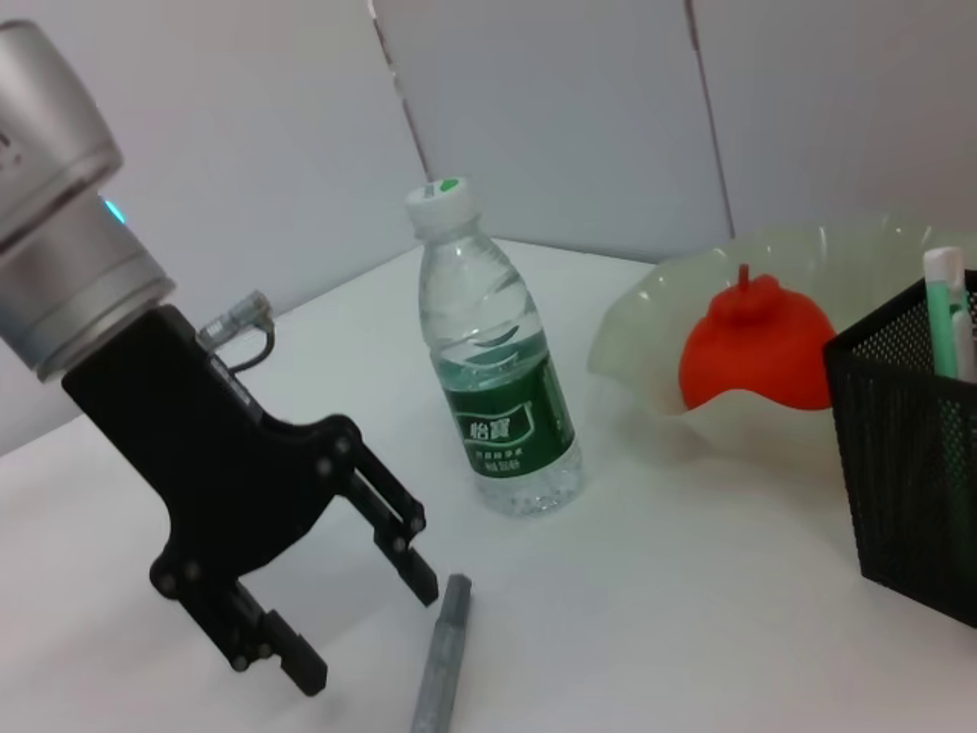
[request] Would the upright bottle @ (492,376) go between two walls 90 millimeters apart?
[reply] yes
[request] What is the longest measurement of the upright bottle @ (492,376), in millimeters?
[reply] 179 millimeters
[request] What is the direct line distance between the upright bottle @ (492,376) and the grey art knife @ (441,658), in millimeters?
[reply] 133 millimeters
